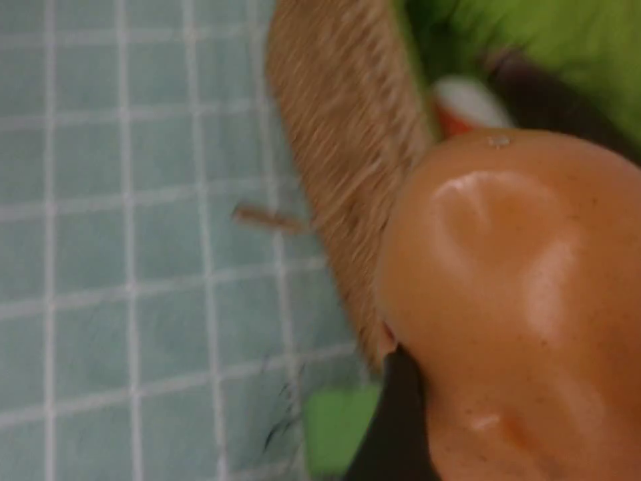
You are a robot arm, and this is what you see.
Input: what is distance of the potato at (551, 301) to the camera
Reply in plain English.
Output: The distance from the camera to the potato at (551, 301) is 0.091 meters.
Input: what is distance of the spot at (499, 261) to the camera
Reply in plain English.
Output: The distance from the camera to the spot at (499, 261) is 0.097 meters.
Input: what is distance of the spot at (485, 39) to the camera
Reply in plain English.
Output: The distance from the camera to the spot at (485, 39) is 0.386 meters.
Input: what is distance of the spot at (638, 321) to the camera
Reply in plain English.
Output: The distance from the camera to the spot at (638, 321) is 0.090 meters.
